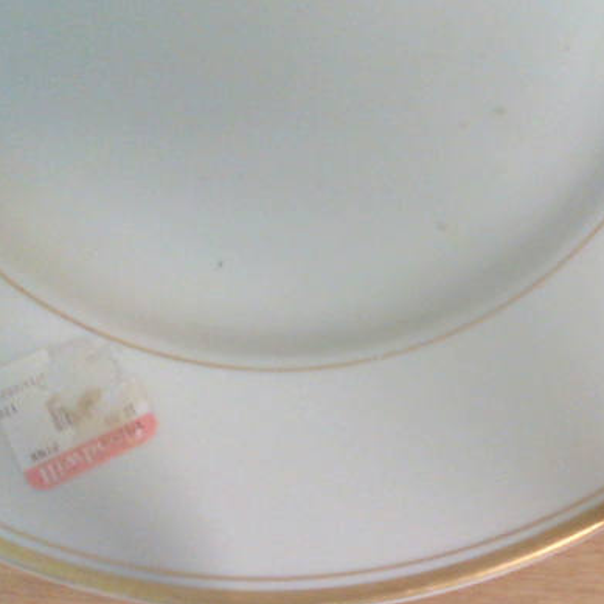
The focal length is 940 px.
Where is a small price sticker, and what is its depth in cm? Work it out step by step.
Location: (73, 413)
Endpoints: (6, 438), (129, 376)
Size in the image = √((129 − 6)² + (438 − 376)²) = 138 px
Actual size ≈ 2.5 cm
Depth = focal length × actual size / size in the image = 940 × 2.5 / 138 = 17.0 cm
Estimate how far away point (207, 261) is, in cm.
19.3
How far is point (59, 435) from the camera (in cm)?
17.9
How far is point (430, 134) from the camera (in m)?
0.195
